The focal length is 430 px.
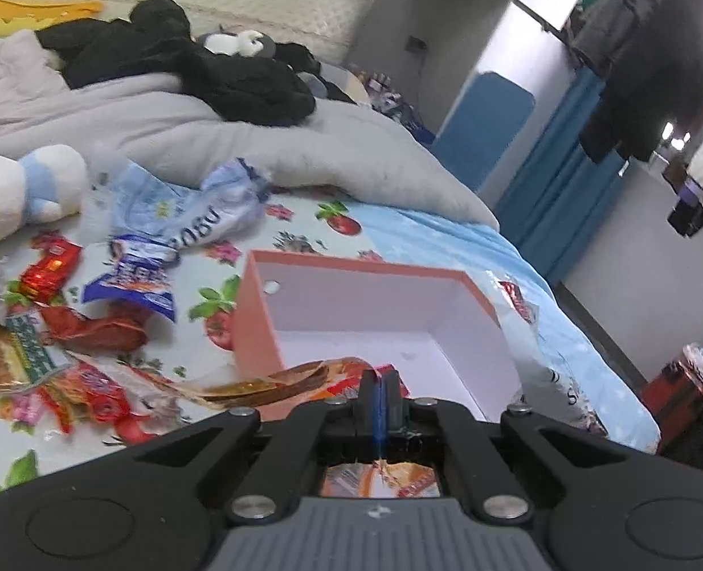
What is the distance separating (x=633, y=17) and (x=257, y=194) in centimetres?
152.2

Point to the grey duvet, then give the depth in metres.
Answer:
(166, 123), 0.666 metres

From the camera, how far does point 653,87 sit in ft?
3.390

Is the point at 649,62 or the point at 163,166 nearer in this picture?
the point at 163,166

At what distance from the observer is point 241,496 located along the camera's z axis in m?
0.065

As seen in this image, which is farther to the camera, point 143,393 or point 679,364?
point 679,364

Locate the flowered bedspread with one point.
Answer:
(291, 220)

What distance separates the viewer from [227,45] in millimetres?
1312

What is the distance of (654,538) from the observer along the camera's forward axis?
1.72 inches

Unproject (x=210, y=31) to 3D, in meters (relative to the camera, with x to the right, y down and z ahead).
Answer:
(-0.629, -1.092, 1.539)

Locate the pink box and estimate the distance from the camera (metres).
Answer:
(365, 268), 0.516 metres

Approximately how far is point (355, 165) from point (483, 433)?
2.708ft

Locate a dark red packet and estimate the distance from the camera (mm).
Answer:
[97, 331], 376 mm

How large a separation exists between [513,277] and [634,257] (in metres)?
1.613

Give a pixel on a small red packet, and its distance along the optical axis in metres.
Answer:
(52, 268), 0.430 metres

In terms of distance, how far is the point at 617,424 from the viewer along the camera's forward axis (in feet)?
2.067

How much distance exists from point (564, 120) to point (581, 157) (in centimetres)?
26.0

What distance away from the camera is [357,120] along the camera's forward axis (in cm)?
113.3

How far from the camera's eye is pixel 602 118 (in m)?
1.239

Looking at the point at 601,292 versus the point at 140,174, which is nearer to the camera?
the point at 140,174

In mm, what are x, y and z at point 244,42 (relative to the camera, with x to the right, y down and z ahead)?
(-403, -874, 1333)

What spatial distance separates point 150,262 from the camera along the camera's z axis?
461mm
